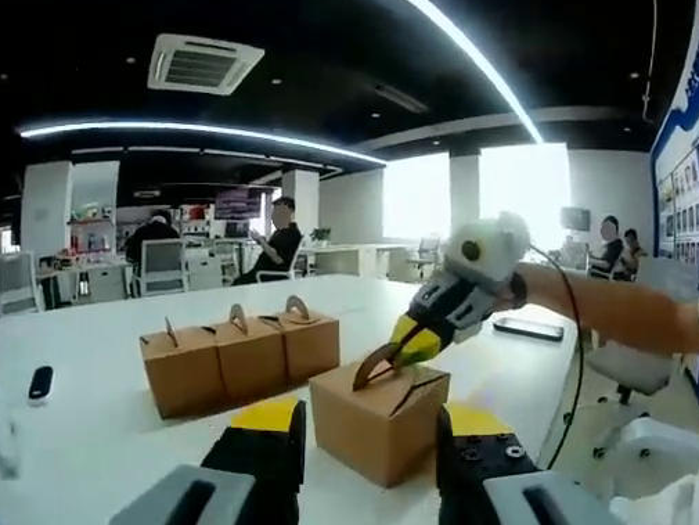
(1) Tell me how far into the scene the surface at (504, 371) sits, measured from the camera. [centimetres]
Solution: 39.6 centimetres
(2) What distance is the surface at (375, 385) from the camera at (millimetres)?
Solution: 235 millimetres
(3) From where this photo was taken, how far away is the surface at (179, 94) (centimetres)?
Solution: 258.5 centimetres
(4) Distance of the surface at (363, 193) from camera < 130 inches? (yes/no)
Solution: no
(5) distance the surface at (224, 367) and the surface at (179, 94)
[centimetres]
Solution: 360.4 centimetres
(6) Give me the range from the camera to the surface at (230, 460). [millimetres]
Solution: 61 millimetres
